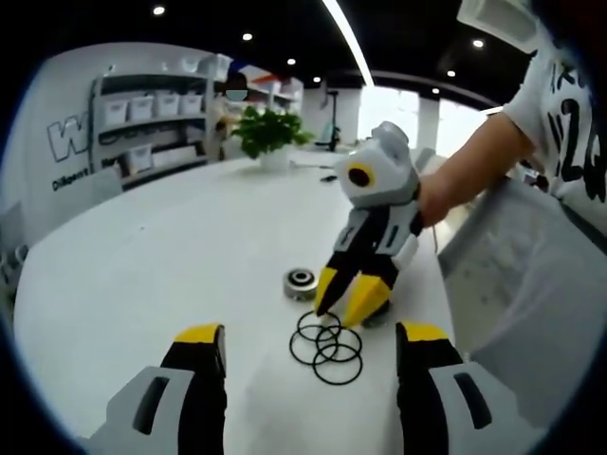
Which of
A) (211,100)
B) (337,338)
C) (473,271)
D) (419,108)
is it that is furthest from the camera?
(419,108)

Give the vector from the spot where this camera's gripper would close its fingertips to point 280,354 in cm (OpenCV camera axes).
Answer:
(-2.9, 5.0, 3.9)

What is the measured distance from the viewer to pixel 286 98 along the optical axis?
11.251 feet

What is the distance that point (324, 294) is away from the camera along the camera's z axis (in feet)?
0.599

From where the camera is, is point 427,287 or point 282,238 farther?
point 282,238

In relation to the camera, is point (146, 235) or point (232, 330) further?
point (146, 235)

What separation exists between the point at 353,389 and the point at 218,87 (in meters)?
3.077

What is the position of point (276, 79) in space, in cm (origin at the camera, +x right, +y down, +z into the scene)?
(-64.0, -308.2, 313.7)

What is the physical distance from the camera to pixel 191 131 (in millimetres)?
2150

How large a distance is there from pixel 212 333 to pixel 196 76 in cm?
270.6

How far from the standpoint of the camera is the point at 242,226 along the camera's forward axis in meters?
0.377

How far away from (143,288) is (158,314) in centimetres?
6.3

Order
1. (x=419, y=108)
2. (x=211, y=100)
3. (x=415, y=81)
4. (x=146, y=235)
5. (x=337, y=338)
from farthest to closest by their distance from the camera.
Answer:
(x=419, y=108) → (x=415, y=81) → (x=211, y=100) → (x=146, y=235) → (x=337, y=338)

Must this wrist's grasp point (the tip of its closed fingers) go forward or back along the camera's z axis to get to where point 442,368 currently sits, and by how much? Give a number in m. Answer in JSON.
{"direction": "back", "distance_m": 0.063}

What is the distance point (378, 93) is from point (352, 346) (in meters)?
5.311

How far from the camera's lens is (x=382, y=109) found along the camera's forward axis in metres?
3.928

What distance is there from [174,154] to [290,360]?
2.677m

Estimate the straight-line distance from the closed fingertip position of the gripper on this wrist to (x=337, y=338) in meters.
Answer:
0.076

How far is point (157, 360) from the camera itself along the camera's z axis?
0.121 m

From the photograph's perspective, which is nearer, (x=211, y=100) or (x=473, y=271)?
(x=473, y=271)

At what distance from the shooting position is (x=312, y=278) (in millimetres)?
228

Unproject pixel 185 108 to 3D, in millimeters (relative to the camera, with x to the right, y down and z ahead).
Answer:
(-1392, -1409, 1639)

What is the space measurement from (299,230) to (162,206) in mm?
429

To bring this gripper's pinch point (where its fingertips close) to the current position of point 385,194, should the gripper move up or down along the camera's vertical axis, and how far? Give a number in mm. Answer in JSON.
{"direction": "up", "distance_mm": 97}

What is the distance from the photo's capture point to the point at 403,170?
0.174 m

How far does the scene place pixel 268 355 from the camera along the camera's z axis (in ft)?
0.501

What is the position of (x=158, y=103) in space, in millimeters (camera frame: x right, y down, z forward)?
(-1590, -1374, 1354)
